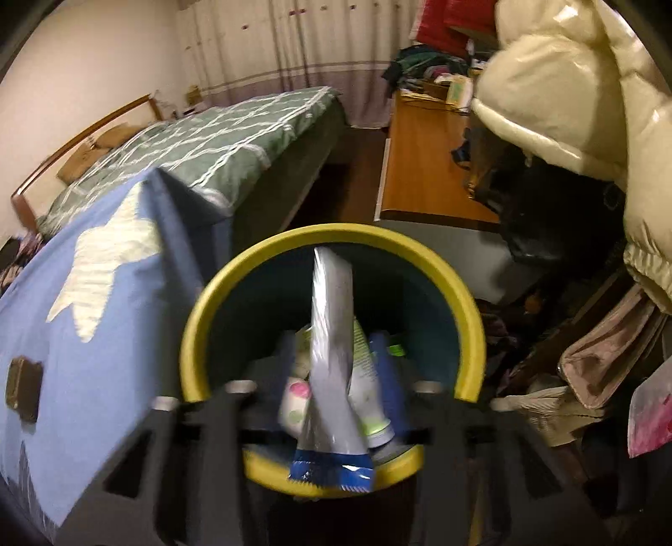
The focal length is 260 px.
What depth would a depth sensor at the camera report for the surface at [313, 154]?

Approximately 128.4 cm

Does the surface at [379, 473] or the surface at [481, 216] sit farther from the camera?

The surface at [481, 216]

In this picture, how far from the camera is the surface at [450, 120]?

Approximately 90.6 cm

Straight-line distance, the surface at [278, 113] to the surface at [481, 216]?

Approximately 115.9 cm

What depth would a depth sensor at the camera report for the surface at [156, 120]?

Approximately 201.1 cm

